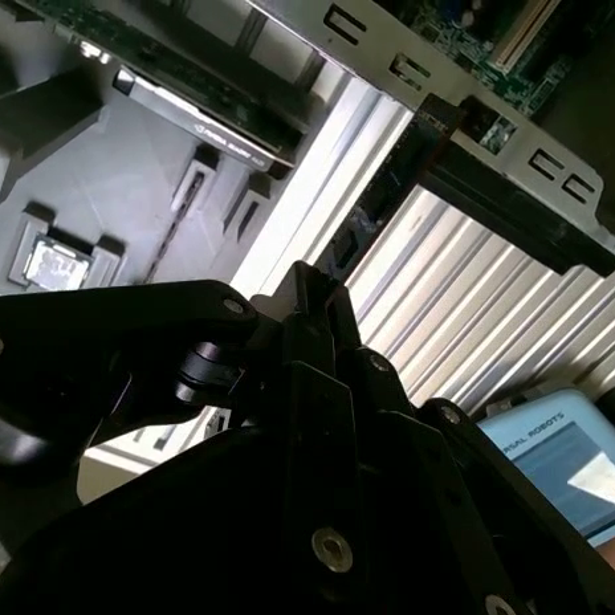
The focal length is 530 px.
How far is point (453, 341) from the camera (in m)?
0.405
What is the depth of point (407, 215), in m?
0.348
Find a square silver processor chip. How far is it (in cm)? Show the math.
Location: (57, 268)
Endpoints: (31, 256), (84, 280)
Apparent span = √((84 − 31)² + (280 − 256)²) = 58 px
Physical span ≈ 3.5 cm
Depth = focal length × physical span / apparent span = 530 × 3.5 / 58 = 32.0 cm
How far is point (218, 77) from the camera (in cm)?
28.2
